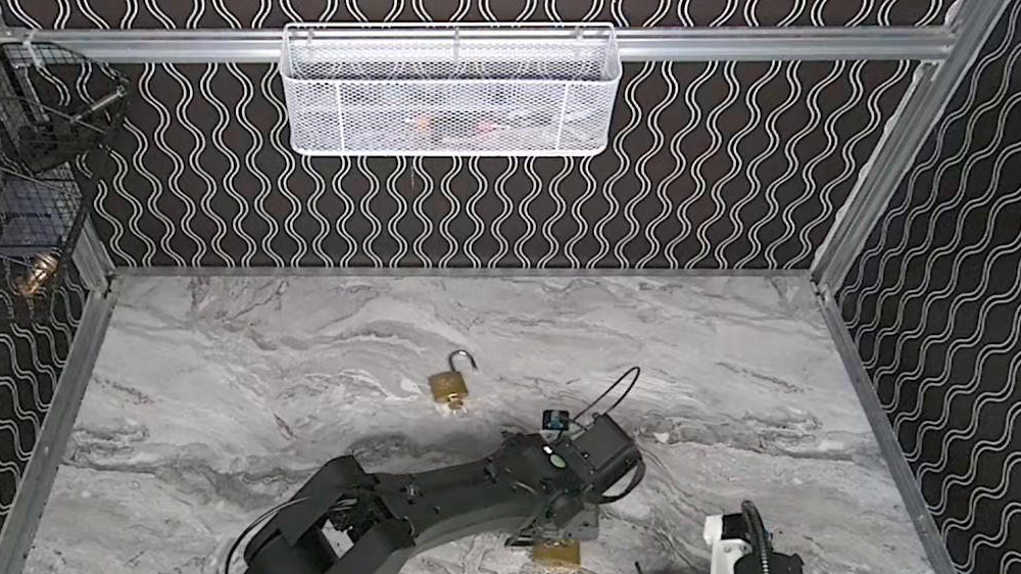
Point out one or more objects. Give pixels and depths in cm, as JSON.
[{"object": "small brass padlock", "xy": [449, 390], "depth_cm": 106.9}]
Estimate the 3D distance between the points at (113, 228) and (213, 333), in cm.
24.9
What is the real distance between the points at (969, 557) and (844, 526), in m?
0.150
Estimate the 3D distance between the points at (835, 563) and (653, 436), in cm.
26.1
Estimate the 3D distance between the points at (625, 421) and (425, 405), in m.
0.279
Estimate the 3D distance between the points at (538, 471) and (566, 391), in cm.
42.5
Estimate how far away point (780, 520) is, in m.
0.961
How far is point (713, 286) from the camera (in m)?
1.216
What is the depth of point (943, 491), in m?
0.988
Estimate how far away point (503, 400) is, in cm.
107.7
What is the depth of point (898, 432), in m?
1.091
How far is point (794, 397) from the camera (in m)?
1.085
